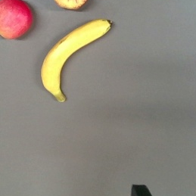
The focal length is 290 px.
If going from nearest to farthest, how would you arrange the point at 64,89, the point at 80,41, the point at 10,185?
the point at 80,41 → the point at 64,89 → the point at 10,185

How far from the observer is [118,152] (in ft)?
2.190

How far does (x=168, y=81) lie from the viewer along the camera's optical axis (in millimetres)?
633

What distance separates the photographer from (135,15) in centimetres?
59.5

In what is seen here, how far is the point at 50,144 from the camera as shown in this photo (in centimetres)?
65.3

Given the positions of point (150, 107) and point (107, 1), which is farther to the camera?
point (150, 107)

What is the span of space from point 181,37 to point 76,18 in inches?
8.45

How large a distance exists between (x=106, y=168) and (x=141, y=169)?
7.8cm

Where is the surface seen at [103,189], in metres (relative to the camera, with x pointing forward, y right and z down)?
(0.689, 0.010, 0.211)

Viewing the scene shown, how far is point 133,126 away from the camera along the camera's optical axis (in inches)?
25.76

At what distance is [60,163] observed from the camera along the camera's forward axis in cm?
66.6

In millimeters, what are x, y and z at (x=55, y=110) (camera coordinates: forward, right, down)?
(634, -93, 26)

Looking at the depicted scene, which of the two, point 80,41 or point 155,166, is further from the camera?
point 155,166

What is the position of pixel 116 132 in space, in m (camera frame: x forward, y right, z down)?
(0.655, 0.038, 0.074)

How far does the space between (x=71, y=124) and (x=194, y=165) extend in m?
0.291

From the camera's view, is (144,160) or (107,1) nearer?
(107,1)

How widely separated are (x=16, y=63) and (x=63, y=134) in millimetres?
185

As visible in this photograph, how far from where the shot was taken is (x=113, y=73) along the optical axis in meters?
0.622

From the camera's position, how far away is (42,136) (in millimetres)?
647

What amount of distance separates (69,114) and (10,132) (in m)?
0.140

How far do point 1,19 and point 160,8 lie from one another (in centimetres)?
31.1

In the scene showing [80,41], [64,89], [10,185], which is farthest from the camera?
[10,185]

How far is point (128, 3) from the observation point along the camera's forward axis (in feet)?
1.930
